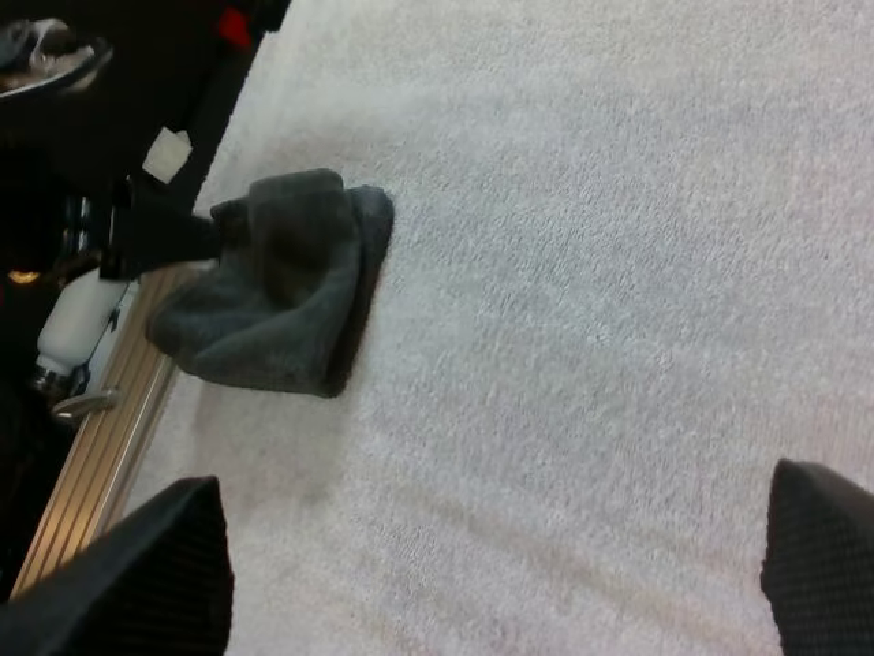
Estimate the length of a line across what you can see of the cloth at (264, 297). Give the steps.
Real size: about 15.1 cm
Edges: (238, 386), (303, 172)
Apparent size = sqrt((303 - 238)^2 + (386 - 172)^2) = 224 px
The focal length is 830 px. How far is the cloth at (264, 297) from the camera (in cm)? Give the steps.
Depth = focal length * real size / apparent size = 830 * 15.1 / 224 = 56.0 cm
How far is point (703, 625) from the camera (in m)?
0.362
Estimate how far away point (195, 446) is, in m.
0.610
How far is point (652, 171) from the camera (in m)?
0.459
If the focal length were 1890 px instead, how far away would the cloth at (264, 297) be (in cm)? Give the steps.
Depth = focal length * real size / apparent size = 1890 * 15.1 / 224 = 127.4 cm
